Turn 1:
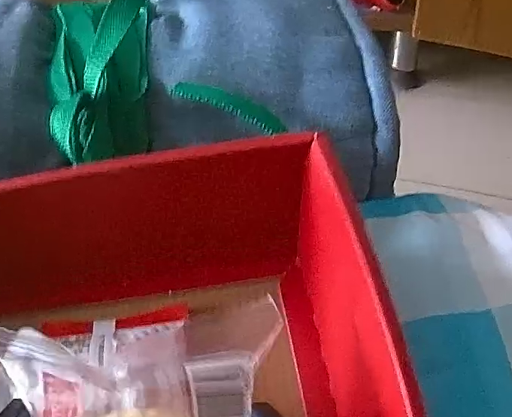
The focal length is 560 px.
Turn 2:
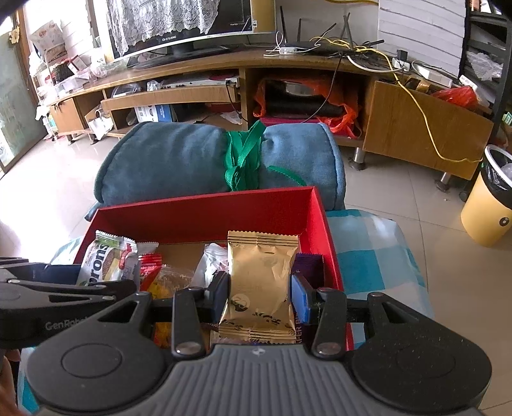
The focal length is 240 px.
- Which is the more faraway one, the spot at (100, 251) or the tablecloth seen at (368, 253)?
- the tablecloth seen at (368, 253)
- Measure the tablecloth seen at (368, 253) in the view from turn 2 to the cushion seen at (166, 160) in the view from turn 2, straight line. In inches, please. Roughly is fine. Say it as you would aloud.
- eleven inches
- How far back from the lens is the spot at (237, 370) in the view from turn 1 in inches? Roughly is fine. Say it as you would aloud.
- five inches
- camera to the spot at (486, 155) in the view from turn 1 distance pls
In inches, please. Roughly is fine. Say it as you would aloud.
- twenty-nine inches
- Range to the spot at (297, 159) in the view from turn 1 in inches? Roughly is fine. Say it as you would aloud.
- eight inches
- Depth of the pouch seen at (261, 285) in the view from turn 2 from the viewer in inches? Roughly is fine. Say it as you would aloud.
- six inches
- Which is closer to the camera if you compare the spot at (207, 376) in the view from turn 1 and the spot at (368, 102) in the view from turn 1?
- the spot at (207, 376) in the view from turn 1
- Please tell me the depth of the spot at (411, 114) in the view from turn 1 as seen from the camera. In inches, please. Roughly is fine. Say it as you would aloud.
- thirty-one inches
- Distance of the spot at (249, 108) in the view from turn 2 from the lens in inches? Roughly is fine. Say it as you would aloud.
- twenty-nine inches
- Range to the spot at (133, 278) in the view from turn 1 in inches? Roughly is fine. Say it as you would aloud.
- nine inches
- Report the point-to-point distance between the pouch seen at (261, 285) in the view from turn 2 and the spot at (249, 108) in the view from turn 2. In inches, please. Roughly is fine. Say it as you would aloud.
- twenty-nine inches
